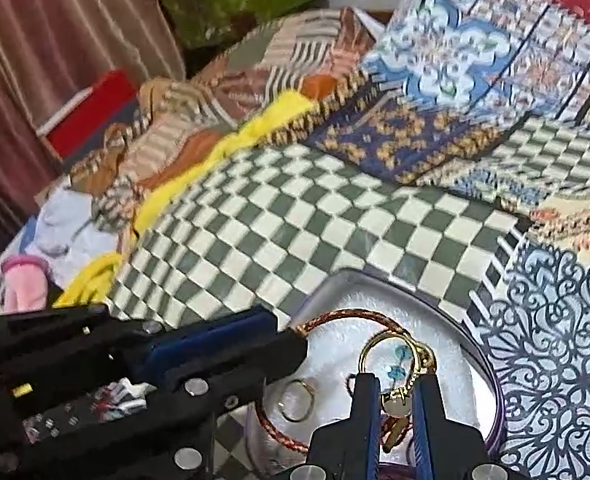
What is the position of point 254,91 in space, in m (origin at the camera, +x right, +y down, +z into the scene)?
(-0.094, -0.310, 0.915)

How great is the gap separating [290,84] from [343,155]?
0.629 m

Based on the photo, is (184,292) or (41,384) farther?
(184,292)

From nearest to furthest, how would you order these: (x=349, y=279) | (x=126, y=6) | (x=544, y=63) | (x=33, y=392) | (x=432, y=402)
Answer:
(x=432, y=402) < (x=33, y=392) < (x=349, y=279) < (x=544, y=63) < (x=126, y=6)

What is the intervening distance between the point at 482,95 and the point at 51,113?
163.6cm

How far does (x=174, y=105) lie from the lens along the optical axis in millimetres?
895

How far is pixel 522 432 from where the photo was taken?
0.153m

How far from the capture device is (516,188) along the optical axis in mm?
235

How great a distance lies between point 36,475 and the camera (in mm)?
88

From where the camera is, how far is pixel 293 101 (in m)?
0.537

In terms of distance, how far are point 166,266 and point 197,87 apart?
72.9 cm

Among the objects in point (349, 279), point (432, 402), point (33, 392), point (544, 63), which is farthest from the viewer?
point (544, 63)

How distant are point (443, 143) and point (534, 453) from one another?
0.725ft

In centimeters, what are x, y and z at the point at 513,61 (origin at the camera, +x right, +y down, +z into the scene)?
(19.7, -17.4, 36.6)

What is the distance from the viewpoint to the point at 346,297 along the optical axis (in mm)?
203

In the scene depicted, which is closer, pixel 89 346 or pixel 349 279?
pixel 89 346

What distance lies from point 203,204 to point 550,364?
22.8 centimetres

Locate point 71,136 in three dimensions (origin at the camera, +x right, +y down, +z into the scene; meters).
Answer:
(-0.594, -0.272, 1.058)

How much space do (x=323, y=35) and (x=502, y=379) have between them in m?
0.887

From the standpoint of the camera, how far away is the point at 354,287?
0.203 m

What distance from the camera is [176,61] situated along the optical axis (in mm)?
1693

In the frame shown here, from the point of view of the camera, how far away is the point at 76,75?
1.553 m

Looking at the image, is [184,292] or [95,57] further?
[95,57]
